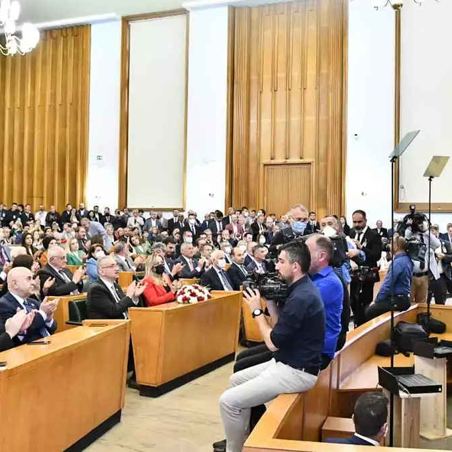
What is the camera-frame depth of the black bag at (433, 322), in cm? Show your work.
Edges: (417, 315), (444, 332)
Physical size across the view ≈ 29.2 cm
Size in the image = sqrt((444 - 417)^2 + (332 - 315)^2) = 32 px
Focal length ≈ 600 px
Distance from the camera = focal length * physical size / size in the image = 600 * 29.2 / 32 = 547.5 cm
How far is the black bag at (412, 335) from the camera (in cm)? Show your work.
Edges: (393, 337), (428, 337)
Physical size across the view ≈ 27.1 cm
Size in the image = 428 - 393 = 35 px
Distance from the camera = focal length * physical size / size in the image = 600 * 27.1 / 35 = 464.6 cm
